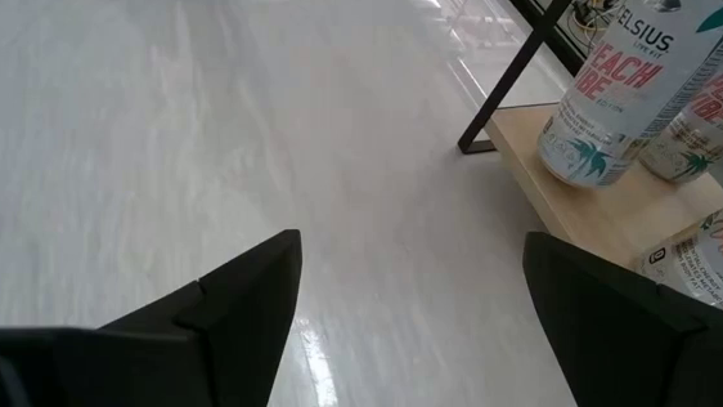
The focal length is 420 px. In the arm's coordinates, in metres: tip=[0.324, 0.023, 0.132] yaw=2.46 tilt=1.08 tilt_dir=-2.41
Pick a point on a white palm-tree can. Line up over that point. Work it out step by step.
White palm-tree can: pixel (694, 12)
Where the gripper would land: (320, 381)
Gap right in the image: about 0.138 m
Gap up in the image: about 0.133 m
Image right, in the arm's axes = (cos(yaw), sin(yaw)) = (cos(2.46), sin(2.46)) = (-0.777, 0.630)
Image up, in the arm's axes = (-sin(yaw), cos(yaw)) = (-0.630, -0.777)
Move = gap right * image right + gap up * image up = 0.138 * (-0.777, 0.630) + 0.133 * (-0.630, -0.777) = (-0.191, -0.016) m
New position = tip + move = (0.324, 0.023) + (-0.191, -0.016) = (0.133, 0.007) m
Distance to move = sqrt((-0.191)^2 + (-0.016)^2) = 0.192 m
Lined up to begin with (within 0.02 m)? 0.192 >= 0.02, so no
